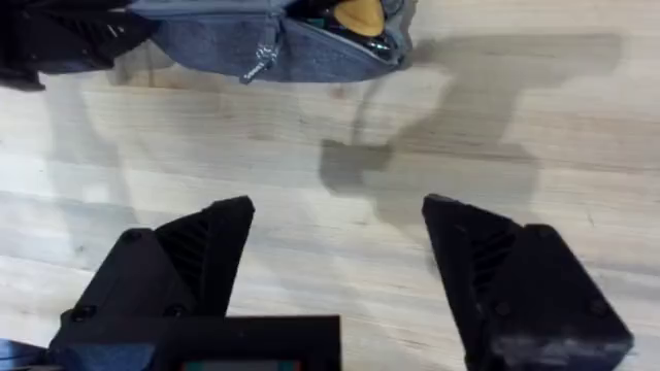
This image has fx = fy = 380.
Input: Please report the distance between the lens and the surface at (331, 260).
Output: 0.395m
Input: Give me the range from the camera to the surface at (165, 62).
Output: 0.384m
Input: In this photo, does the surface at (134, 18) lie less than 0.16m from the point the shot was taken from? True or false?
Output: false
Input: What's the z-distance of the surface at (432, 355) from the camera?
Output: 0.394m
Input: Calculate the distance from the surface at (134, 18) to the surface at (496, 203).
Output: 0.345m
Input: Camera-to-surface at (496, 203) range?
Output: 0.346m
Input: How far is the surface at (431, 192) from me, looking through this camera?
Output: 0.356m
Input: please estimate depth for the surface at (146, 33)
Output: 0.308m
